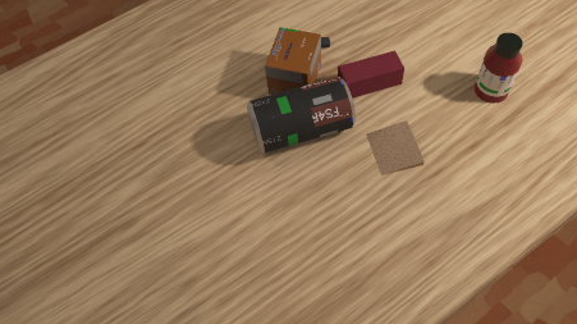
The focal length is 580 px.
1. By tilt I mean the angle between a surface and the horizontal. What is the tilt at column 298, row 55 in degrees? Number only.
0
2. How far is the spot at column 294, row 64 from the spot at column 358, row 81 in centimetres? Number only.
8.5
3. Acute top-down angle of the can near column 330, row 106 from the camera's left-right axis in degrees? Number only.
17
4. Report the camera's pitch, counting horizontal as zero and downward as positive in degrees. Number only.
60
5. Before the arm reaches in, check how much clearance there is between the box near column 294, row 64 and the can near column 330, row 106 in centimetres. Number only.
0.5
